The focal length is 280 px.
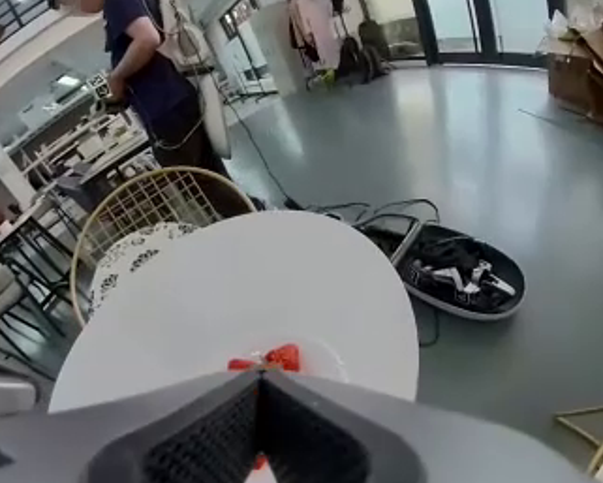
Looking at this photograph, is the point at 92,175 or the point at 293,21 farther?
the point at 293,21

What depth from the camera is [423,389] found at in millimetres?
758

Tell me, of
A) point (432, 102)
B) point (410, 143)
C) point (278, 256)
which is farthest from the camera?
point (432, 102)

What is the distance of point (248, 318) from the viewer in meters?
0.318

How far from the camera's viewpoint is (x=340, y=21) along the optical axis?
10.254ft

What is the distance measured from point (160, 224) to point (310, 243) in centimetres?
56.9

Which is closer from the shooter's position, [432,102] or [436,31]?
[432,102]

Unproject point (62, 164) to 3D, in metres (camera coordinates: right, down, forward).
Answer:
(-3.611, -1.192, 3.375)

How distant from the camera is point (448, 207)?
135.6 cm

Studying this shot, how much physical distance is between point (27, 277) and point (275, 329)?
2.254 m

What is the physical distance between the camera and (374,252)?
330 mm

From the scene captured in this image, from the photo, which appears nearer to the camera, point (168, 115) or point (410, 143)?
point (168, 115)

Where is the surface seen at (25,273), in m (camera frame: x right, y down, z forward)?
(-1.935, 0.237, 1.462)

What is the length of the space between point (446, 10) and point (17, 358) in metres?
5.320

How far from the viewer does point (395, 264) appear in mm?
980

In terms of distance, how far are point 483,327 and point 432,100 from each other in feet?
7.547

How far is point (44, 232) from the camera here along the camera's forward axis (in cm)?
201.2

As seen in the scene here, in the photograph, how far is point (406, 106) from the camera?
8.177ft

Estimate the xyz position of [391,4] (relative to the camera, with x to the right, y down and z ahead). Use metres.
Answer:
(1.229, -2.994, 2.966)

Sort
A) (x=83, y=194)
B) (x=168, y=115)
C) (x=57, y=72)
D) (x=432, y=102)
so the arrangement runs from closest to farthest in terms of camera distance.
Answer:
1. (x=168, y=115)
2. (x=83, y=194)
3. (x=432, y=102)
4. (x=57, y=72)

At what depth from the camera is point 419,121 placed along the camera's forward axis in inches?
86.61

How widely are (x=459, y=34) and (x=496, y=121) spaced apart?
1.664m

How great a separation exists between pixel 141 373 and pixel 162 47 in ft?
3.981
